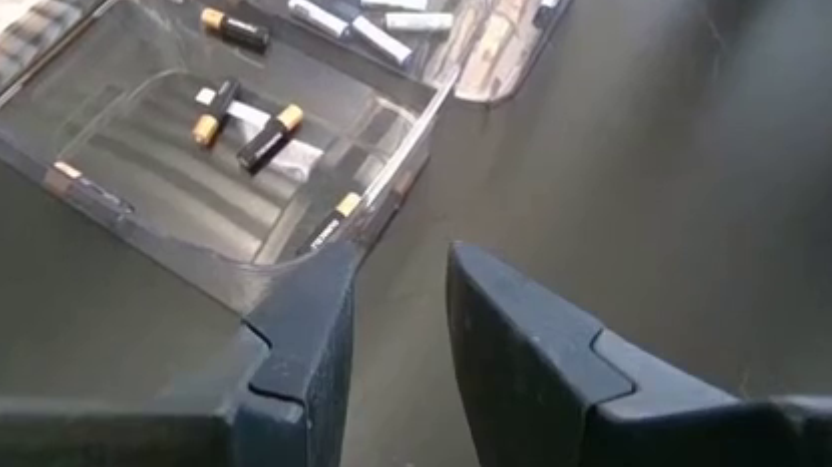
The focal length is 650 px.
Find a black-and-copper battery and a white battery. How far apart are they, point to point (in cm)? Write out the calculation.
Black-and-copper battery: at (269, 139), depth ≈ 35.6 cm
White battery: at (395, 49), depth ≈ 38.3 cm
Difference in the image plane ≈ 9.0 cm
Depth difference = 38.3 − 35.6 = 2.7 cm
Distance = √(difference in the image plane² + depth difference²) = √(9.0² + 2.7²) = 9.4 cm
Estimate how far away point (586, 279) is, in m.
0.320
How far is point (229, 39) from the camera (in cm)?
39.9
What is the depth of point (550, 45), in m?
0.399
